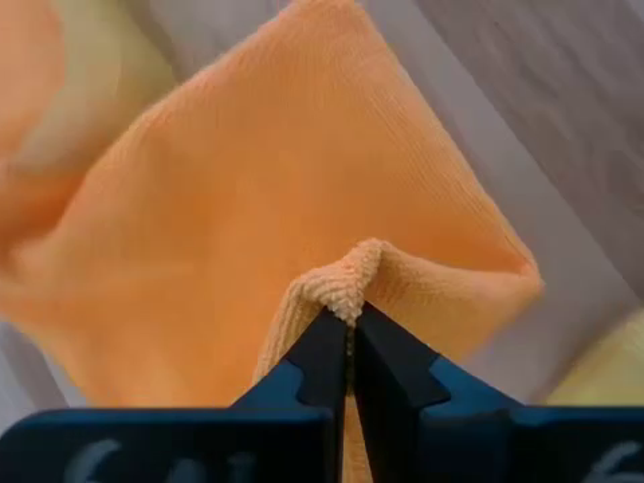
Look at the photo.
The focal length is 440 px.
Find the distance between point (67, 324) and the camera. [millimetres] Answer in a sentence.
The distance between the lens and point (67, 324) is 166 millimetres.
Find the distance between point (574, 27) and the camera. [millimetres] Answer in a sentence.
The distance between the lens and point (574, 27) is 143 millimetres.
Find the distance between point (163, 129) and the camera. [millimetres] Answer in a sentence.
The distance between the lens and point (163, 129) is 140 millimetres.
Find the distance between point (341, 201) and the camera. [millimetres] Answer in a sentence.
The distance between the lens and point (341, 201) is 156 millimetres.
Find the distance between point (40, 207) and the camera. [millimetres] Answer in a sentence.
The distance between the lens and point (40, 207) is 152 millimetres.
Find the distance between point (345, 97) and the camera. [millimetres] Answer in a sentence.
The distance between the lens and point (345, 97) is 145 millimetres.
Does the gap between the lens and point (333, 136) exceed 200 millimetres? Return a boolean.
false
